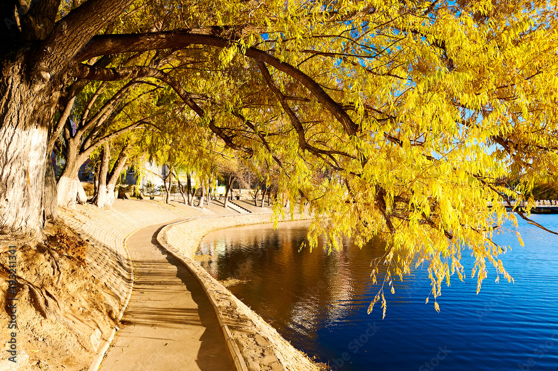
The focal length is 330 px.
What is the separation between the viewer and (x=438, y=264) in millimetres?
4125

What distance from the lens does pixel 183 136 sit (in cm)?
803

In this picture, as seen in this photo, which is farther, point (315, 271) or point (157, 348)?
point (315, 271)

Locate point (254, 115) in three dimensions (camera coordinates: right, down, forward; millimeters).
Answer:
(-538, -1557, 7293)

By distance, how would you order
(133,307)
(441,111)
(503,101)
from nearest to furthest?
1. (441,111)
2. (503,101)
3. (133,307)

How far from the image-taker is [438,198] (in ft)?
9.57

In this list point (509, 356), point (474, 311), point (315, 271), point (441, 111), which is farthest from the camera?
point (315, 271)

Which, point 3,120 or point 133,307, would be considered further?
point 133,307

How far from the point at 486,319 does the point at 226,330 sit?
9182 mm

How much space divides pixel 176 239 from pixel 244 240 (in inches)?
272

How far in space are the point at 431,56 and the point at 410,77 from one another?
38 cm

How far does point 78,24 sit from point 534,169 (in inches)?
259

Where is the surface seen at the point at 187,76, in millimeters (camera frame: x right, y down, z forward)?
(-2323, -2768, 8336)

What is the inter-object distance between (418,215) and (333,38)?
3.51 metres

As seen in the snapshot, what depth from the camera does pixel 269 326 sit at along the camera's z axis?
27.8 feet

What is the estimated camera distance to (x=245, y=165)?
26.0 ft

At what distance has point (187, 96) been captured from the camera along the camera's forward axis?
6.65 meters

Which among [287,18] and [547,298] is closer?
[287,18]

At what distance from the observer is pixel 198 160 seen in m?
8.79

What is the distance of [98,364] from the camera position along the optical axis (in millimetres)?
4488

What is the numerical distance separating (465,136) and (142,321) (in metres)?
6.06

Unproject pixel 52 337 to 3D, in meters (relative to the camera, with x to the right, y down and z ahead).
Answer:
(-2.98, 2.01, 4.34)

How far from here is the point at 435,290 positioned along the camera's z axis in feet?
14.3
